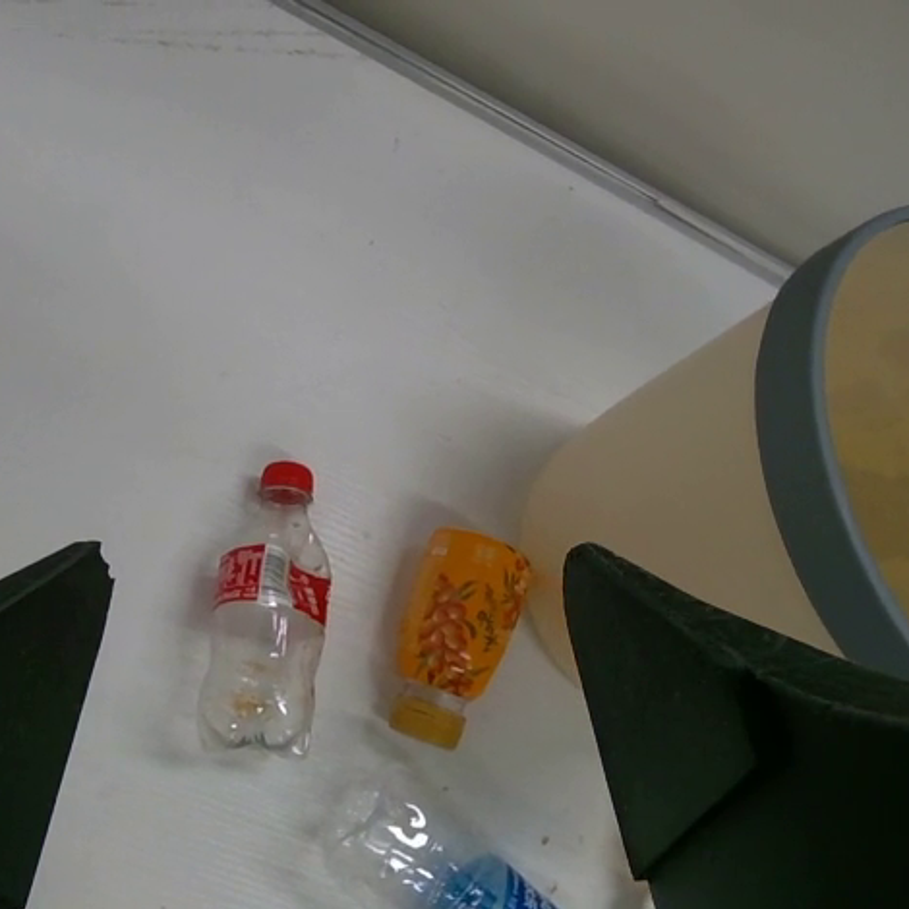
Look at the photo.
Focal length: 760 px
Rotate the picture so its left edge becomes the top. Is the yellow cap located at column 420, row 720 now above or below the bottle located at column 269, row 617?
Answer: below
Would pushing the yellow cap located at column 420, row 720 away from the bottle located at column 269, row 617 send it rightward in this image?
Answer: yes
